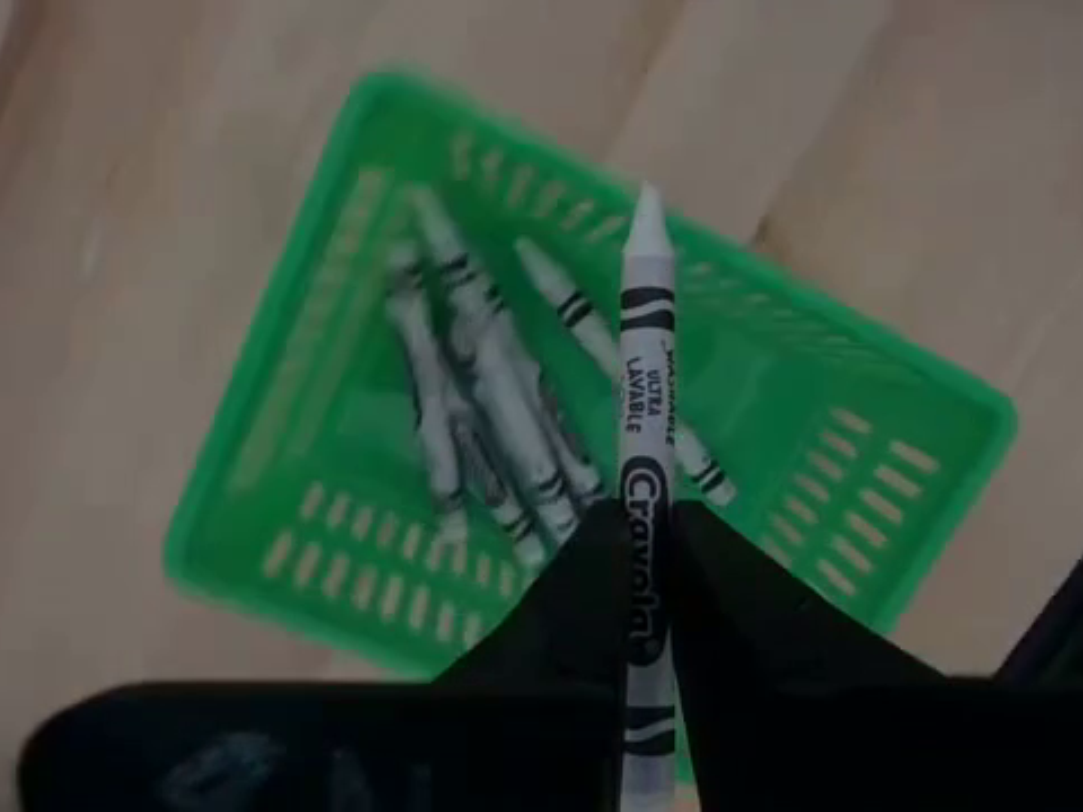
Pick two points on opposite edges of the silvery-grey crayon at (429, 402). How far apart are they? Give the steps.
Physical size ≈ 8.0 cm
Endpoints: (393, 247), (462, 541)
Size in pixels = √((462 - 393)² + (541 - 247)²) = 302 px
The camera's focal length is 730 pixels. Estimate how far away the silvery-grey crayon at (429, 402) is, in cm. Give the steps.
Depth = focal length · physical size / size in pixels = 730 · 8.0 / 302 = 19.3 cm
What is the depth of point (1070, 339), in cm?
21.5
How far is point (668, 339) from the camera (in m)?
0.106
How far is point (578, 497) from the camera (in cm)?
20.1
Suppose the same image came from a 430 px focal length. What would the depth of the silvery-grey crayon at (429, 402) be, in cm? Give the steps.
Depth = focal length · physical size / size in pixels = 430 · 8.0 / 302 = 11.4 cm
